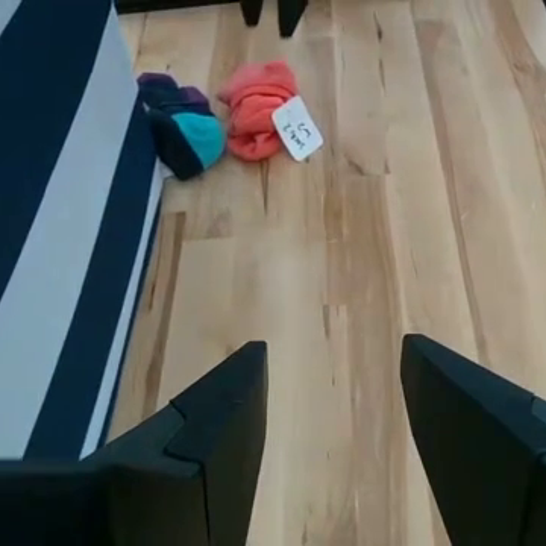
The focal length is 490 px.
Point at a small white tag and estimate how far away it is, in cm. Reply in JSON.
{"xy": [296, 128], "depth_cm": 44.1}
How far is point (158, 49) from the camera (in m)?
0.564
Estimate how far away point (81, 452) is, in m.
0.302
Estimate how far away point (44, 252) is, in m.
0.246
